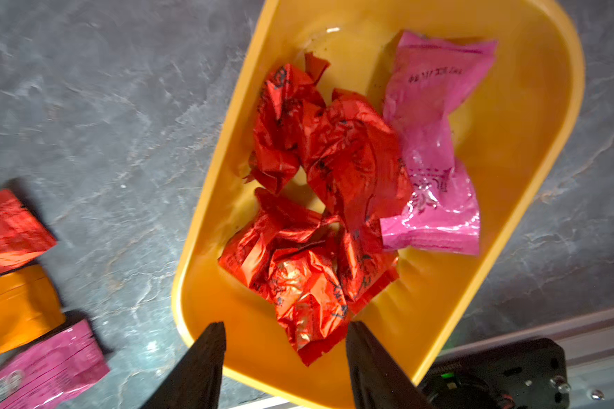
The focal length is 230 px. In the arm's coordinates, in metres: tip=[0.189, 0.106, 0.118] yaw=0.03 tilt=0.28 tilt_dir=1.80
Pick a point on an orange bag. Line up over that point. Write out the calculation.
Orange bag: pixel (7, 313)
Where the gripper would land: (289, 269)
Error right in the image ~ -0.234 m
Error up in the image ~ -0.051 m
Image right, in the arm's axes = (cos(yaw), sin(yaw)) = (cos(0.03), sin(0.03)) = (1.000, 0.030)
Image up, in the arm's axes = (-sin(yaw), cos(yaw)) = (-0.030, 1.000)
Move = error right * image right + error up * image up = -0.234 * (1.000, 0.030) + (-0.051) * (-0.030, 1.000) = (-0.232, -0.058) m
Goal = tip + move = (0.189, 0.106) + (-0.232, -0.058) = (-0.043, 0.048) m
Length of the move = sqrt((-0.232)**2 + (-0.058)**2) = 0.239 m
Lined up already (within 0.02 m)? 0.239 >= 0.02, so no
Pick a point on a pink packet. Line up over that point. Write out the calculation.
Pink packet: pixel (441, 69)
Where the gripper would land: (289, 269)
Error right in the image ~ 0.084 m
Error up in the image ~ 0.114 m
Image right, in the arm's axes = (cos(yaw), sin(yaw)) = (cos(0.03), sin(0.03)) = (1.000, 0.030)
Image up, in the arm's axes = (-sin(yaw), cos(yaw)) = (-0.030, 1.000)
Move = error right * image right + error up * image up = 0.084 * (1.000, 0.030) + 0.114 * (-0.030, 1.000) = (0.081, 0.117) m
Goal = tip + move = (0.189, 0.106) + (0.081, 0.117) = (0.270, 0.223) m
Length of the move = sqrt(0.081**2 + 0.117**2) = 0.142 m
Lined up already (within 0.02 m)? 0.142 >= 0.02, so no
